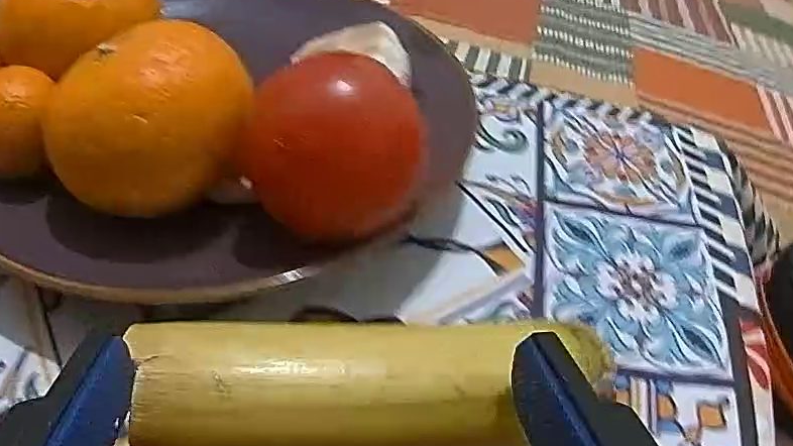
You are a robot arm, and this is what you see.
The width across the tomato at 334,144 works out to 1.8 in.
Measured in 3D, the distance from the tomato at 334,144 to the dark plate at 137,255 is 2.6 in.
The tomato at 334,144 is at a depth of 5.8 in.
